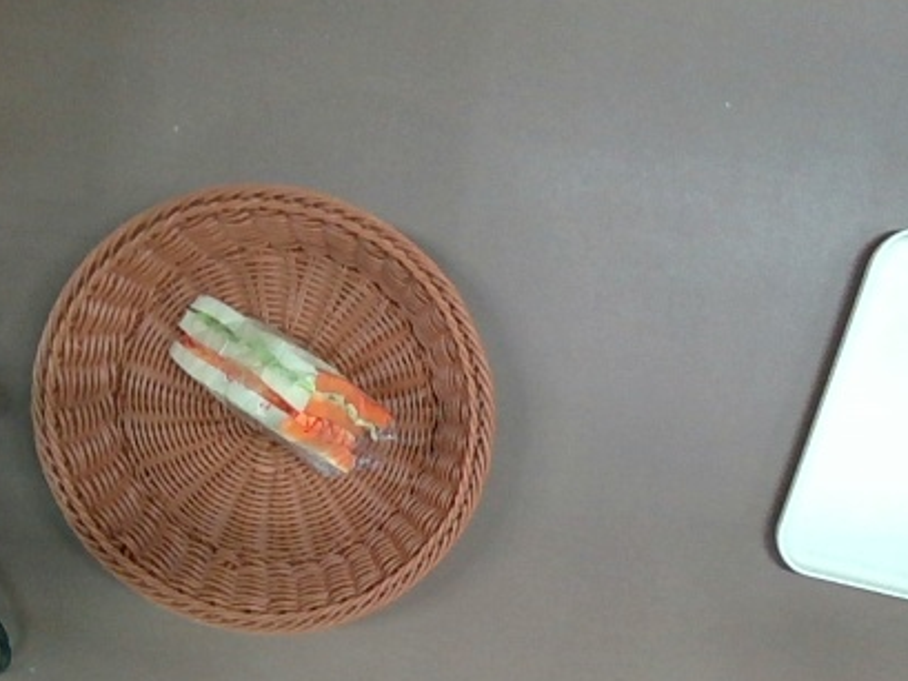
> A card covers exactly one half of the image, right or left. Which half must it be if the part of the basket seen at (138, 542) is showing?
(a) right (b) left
a
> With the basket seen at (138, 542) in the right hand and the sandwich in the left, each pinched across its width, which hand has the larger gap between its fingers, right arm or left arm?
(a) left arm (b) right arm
b
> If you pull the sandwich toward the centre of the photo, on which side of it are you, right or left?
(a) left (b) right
b
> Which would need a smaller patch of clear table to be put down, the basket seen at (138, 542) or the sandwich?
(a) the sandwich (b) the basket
a
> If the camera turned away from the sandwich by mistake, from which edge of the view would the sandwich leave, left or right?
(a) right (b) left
b
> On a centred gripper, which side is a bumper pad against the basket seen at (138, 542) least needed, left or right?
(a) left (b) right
b
